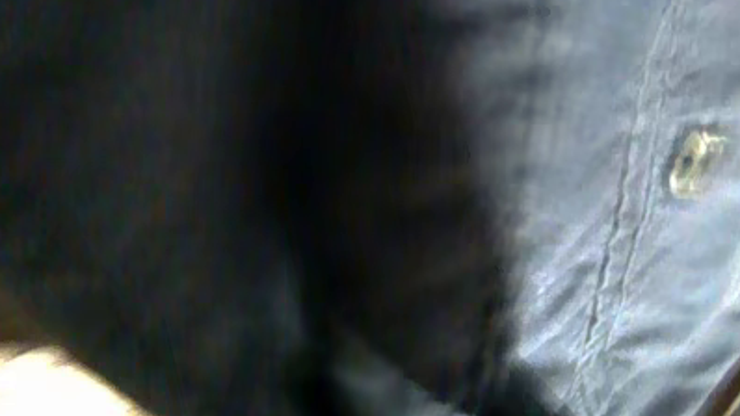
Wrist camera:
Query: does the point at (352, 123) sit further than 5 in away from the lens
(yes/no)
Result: No.
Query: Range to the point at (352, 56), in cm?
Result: 7.8 cm.
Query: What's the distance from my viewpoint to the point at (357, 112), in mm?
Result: 82 mm.
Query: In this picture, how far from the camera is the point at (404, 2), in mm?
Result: 79 mm.
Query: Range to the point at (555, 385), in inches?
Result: 6.7 in.
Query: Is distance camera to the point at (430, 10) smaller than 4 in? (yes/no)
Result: Yes.
